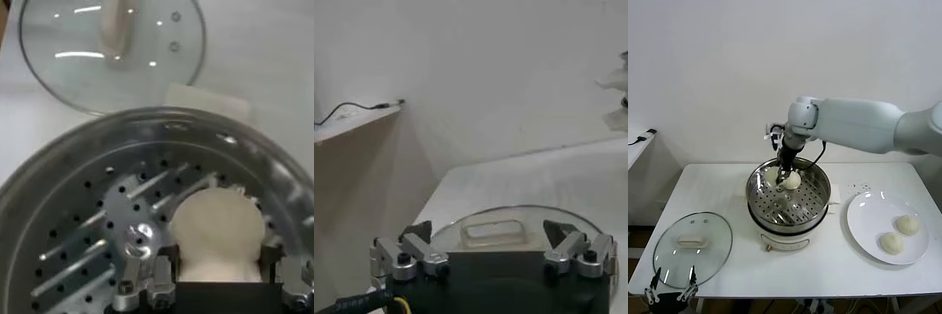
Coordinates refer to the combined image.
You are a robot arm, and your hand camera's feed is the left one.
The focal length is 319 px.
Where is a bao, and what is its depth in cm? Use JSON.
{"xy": [216, 233], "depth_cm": 22.9}
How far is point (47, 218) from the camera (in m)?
0.292
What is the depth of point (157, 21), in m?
0.524
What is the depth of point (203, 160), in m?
0.324
